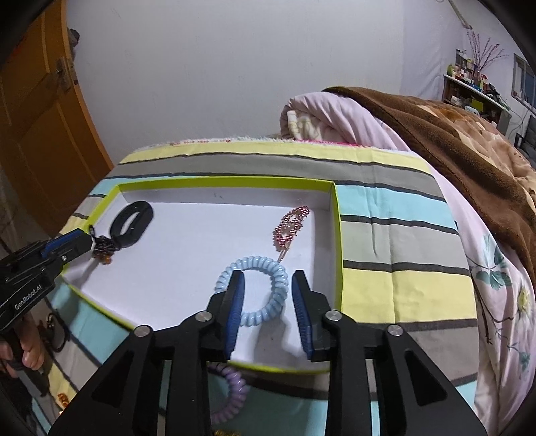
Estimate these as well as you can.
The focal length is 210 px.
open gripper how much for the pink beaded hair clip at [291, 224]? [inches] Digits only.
0.8
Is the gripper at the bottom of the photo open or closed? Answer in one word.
Open
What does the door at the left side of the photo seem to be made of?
The door seems to be made of wood.
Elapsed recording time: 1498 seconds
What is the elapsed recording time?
The elapsed recording time is 1498 seconds.
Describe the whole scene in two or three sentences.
A white tray with a green rim rests on a striped bed, holding a few small accessories such as a pale blue coiled ring and a black band. A black gripper reaches in from the bottom, and a hand and a camera are visible at the left edge. Behind the bed are a plain light wall, a brown door and a small shelf in the corner.
